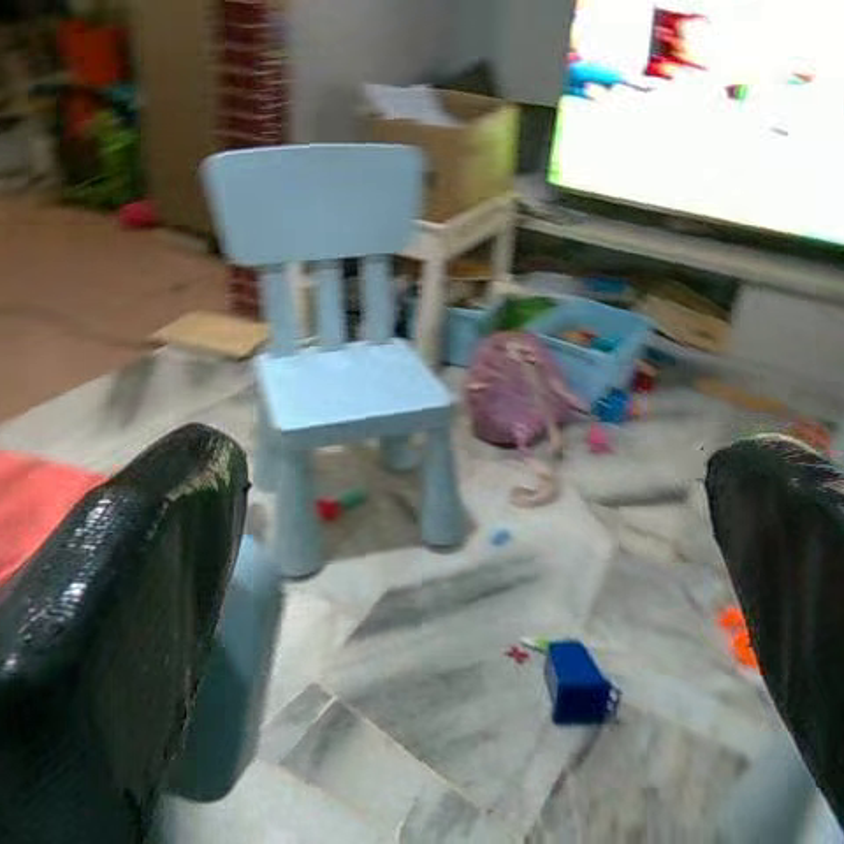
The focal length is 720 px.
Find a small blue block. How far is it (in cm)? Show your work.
Location: (575, 681)
Endpoints: (582, 646), (582, 723)
Apparent size = 723 − 646 = 77 px
True size ≈ 10.6 cm
Depth = focal length × true size / apparent size = 720 × 10.6 / 77 = 99.1 cm
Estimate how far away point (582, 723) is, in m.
1.029
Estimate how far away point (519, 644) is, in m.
1.147
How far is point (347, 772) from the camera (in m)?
0.946
